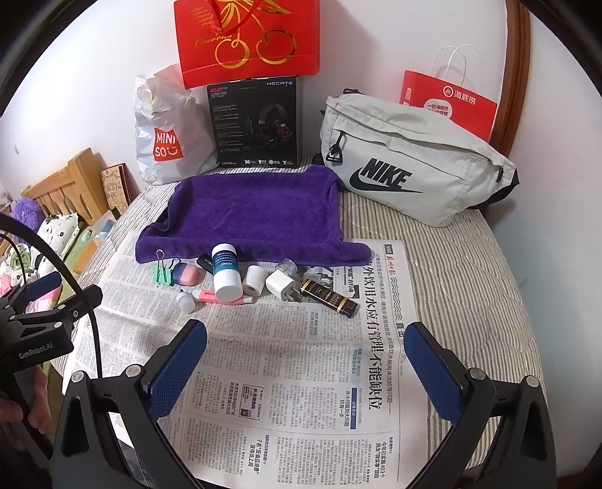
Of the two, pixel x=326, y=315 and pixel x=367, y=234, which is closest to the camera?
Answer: Pixel x=326, y=315.
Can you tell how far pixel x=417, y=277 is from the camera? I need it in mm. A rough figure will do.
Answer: About 328 mm.
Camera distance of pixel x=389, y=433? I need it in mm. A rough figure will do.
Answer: About 186 mm.
